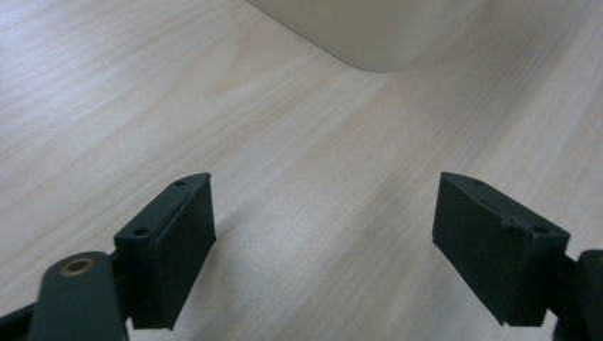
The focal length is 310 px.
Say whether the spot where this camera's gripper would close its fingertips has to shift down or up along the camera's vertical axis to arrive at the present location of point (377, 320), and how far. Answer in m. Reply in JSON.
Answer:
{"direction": "down", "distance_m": 0.041}

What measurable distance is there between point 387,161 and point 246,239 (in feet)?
0.217

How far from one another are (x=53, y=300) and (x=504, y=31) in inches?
9.28

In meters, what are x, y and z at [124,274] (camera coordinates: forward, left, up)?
(0.062, 0.036, -0.021)

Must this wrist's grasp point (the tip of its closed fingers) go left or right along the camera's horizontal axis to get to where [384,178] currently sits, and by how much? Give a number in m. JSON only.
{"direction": "right", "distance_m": 0.025}

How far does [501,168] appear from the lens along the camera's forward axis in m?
0.134

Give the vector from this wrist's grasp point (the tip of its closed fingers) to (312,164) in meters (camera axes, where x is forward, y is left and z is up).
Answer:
(0.014, 0.005, 0.010)

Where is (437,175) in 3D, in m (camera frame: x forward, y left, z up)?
(0.129, -0.057, -0.002)

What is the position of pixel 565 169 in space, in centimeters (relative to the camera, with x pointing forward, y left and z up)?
(13.6, -11.7, 0.0)

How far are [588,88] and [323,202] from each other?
0.161m

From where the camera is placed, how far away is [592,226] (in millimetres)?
123

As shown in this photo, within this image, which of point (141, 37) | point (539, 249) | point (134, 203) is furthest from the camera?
point (141, 37)

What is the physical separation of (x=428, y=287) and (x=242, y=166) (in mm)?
82

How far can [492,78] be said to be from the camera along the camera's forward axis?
6.38 inches

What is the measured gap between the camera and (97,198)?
0.375 feet

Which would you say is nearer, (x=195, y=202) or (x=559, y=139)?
(x=195, y=202)

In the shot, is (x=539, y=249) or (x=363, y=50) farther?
(x=363, y=50)

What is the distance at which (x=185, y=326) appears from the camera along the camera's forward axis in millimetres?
95

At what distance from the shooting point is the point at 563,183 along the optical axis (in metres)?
0.132

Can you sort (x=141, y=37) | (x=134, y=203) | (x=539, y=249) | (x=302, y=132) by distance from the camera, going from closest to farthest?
(x=539, y=249)
(x=134, y=203)
(x=302, y=132)
(x=141, y=37)

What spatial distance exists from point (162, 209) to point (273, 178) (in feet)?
0.183

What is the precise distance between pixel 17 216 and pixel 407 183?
0.146 metres

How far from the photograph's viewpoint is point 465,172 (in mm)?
131

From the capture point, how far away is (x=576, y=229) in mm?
121

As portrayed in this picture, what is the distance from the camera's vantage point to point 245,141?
13.1 centimetres

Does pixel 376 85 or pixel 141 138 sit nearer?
pixel 141 138

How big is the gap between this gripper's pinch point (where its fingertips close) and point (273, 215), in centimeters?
2.2
